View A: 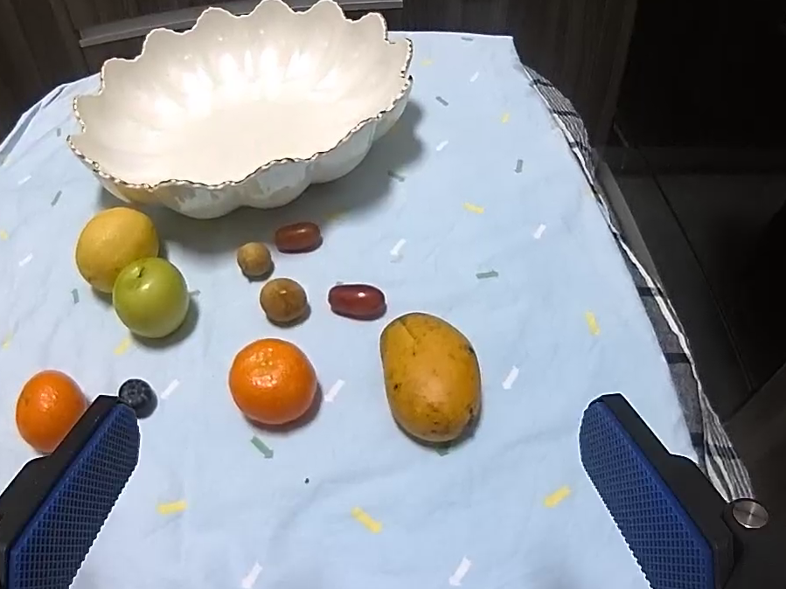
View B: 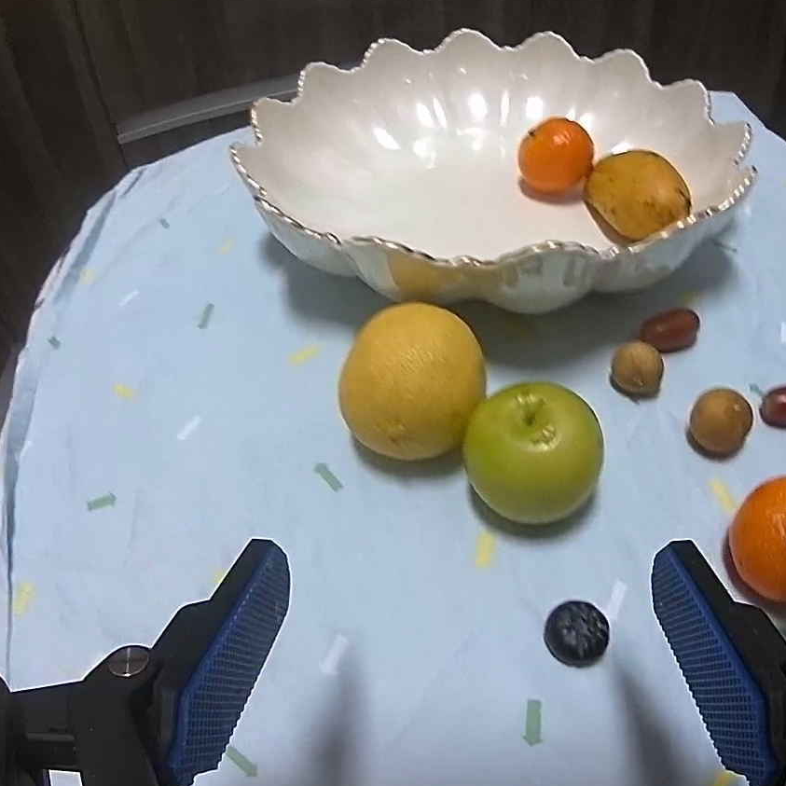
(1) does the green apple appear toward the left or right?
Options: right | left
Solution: right
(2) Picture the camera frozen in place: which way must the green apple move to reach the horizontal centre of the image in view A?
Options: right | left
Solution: right
